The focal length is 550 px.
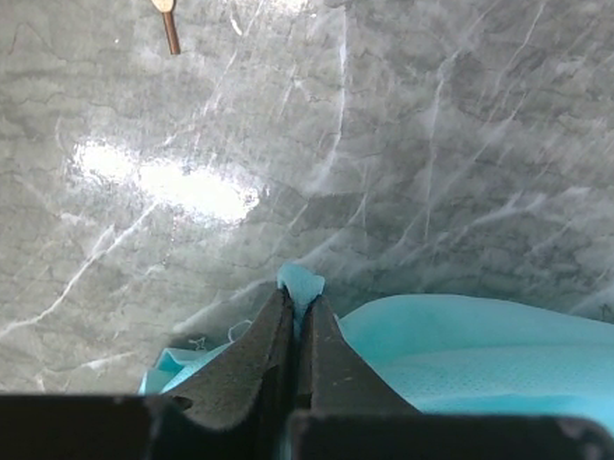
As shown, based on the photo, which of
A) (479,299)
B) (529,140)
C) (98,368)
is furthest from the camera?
(98,368)

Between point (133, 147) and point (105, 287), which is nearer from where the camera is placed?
point (133, 147)

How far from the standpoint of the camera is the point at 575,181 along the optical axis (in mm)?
193

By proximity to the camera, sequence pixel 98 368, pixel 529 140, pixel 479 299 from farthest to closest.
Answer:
pixel 98 368 → pixel 479 299 → pixel 529 140

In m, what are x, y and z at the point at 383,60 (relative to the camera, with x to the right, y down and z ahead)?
(0.026, -0.056, 0.182)

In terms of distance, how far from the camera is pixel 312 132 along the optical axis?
0.633ft

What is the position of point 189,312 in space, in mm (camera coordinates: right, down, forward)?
(-48, 34, 224)

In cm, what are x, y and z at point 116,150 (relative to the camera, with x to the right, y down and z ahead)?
(-6.9, -2.9, 20.0)

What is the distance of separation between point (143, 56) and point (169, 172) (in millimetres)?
41

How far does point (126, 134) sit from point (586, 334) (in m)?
0.189

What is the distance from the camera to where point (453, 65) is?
18.1cm

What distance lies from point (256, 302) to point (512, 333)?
100 mm

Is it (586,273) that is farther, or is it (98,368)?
(98,368)

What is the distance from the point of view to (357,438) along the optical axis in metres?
0.032

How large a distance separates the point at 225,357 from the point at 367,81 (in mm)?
120

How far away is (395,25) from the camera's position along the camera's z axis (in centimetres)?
17.8

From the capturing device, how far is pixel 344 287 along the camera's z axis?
21.5cm

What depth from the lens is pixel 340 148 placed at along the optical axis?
195 millimetres

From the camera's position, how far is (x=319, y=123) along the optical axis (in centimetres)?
19.2

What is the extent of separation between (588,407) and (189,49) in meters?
0.198

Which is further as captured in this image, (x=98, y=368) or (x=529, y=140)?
(x=98, y=368)

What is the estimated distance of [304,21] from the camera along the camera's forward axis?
18.0cm

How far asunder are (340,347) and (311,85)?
11.1cm
